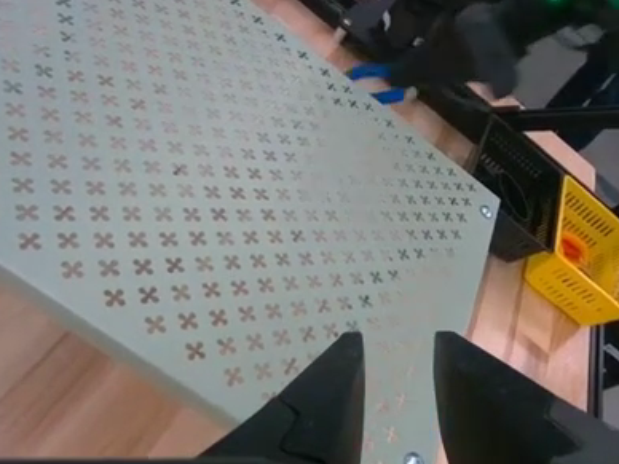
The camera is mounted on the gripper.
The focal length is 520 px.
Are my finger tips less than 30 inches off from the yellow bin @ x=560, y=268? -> Yes.
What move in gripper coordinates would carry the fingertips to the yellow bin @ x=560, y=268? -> Right by 7.5 inches, down by 4.9 inches, forward by 15.1 inches.
